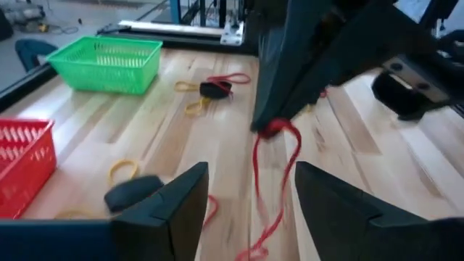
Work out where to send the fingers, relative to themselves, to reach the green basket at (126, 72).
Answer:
176 mm to the left, 20 mm up and 273 mm forward
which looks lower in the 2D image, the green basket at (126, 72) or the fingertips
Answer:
The fingertips
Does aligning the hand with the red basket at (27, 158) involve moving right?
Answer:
No
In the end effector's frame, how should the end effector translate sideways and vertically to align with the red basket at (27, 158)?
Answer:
200 mm to the left and 40 mm down
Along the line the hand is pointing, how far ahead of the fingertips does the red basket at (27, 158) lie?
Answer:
96 mm
